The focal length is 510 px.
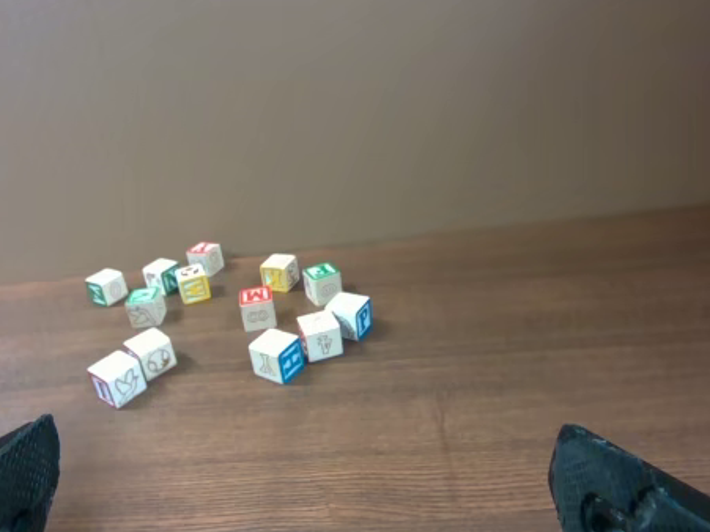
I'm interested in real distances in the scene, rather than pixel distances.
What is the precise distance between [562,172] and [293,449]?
1.500 feet

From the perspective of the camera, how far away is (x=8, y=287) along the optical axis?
61.8 centimetres

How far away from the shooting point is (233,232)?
624 mm

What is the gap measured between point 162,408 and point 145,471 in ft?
0.21

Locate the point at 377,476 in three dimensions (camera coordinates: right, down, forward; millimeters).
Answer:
(13, 130, 319)

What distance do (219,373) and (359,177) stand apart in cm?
29.1

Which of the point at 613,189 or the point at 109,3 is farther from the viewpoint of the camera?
the point at 613,189

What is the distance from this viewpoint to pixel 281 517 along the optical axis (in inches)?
11.71

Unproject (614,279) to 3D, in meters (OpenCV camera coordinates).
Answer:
(0.244, 0.013, 0.507)

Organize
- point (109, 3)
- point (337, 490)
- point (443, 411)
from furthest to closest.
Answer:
point (109, 3) > point (443, 411) > point (337, 490)

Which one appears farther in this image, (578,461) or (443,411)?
(443,411)

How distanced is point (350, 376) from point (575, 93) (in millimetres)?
404

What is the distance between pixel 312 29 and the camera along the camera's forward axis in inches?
20.77

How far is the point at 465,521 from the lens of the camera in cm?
28.9

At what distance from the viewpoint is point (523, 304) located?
1.583ft

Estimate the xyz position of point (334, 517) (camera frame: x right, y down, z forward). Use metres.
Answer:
(-0.012, 0.145, 0.296)

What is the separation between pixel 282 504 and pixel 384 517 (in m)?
0.06

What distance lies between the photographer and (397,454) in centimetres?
33.5

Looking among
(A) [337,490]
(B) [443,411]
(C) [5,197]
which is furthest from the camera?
(C) [5,197]

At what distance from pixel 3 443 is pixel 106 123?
1.846ft

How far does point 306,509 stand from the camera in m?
0.30

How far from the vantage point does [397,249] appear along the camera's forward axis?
612mm
